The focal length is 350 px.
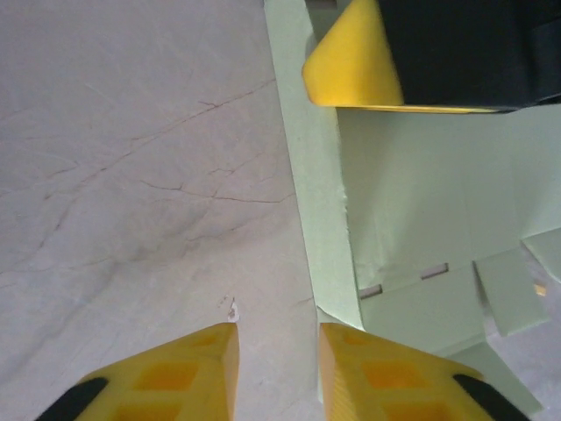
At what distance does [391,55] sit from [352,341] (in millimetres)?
79

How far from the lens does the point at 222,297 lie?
15.3cm

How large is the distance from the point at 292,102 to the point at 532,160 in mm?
167

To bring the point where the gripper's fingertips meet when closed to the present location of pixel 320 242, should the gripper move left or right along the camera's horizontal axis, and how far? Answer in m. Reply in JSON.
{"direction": "right", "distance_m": 0.019}

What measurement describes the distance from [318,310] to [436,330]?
0.075m

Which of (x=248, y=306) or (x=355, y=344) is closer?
(x=355, y=344)

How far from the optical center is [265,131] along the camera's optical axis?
0.157 metres

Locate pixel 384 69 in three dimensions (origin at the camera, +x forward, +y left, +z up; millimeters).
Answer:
(101, -32, 42)

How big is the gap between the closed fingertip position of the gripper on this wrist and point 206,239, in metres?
0.069

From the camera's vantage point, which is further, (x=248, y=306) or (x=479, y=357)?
(x=479, y=357)

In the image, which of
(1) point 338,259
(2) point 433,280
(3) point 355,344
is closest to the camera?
(3) point 355,344

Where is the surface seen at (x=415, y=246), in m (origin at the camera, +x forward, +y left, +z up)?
(0.185, -0.075, -0.018)

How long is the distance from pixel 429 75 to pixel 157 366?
0.101m

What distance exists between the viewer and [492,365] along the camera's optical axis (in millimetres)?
196

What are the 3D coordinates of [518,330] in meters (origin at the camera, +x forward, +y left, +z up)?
(0.204, -0.145, -0.071)

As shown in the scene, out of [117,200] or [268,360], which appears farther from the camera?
[268,360]

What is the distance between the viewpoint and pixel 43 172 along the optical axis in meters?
0.130

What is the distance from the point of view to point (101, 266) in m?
0.137

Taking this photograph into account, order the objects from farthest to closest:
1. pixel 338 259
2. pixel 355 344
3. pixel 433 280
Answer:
pixel 433 280
pixel 338 259
pixel 355 344

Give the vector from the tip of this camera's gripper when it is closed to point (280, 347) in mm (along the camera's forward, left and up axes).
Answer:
(69, -2, -29)

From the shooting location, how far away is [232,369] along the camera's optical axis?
0.280 ft

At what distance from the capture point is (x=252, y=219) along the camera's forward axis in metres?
0.156

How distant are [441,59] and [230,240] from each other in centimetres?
10.4

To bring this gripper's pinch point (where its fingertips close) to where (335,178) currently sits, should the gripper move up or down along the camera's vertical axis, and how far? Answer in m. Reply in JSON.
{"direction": "up", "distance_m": 0.048}

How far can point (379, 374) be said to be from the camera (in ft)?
0.234

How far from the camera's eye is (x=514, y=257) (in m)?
0.209

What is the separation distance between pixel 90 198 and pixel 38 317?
49 millimetres
